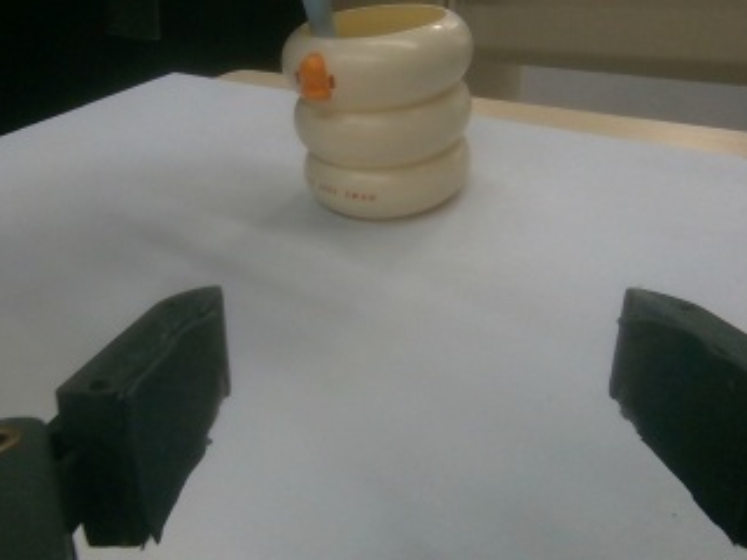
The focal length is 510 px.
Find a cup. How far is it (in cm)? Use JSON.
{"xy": [384, 103], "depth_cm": 25.3}
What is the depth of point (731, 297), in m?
0.222
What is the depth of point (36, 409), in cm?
20.9
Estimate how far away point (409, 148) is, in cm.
26.9
